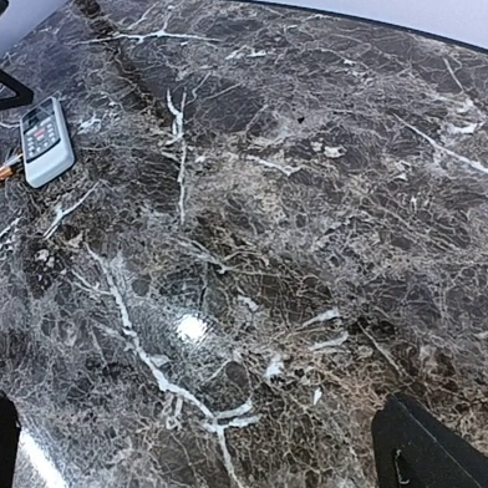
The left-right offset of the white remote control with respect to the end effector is 0.150 meters to the left.
